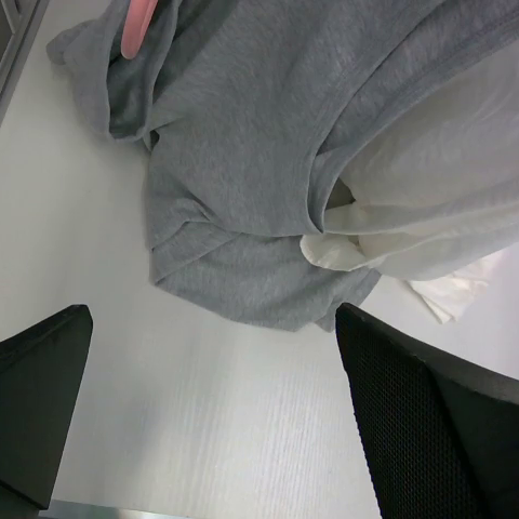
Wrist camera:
[request] From the wrist camera view, how far is the white garment seen at [447, 186] from the fingertips (inches)?
[reply] 7.4 inches
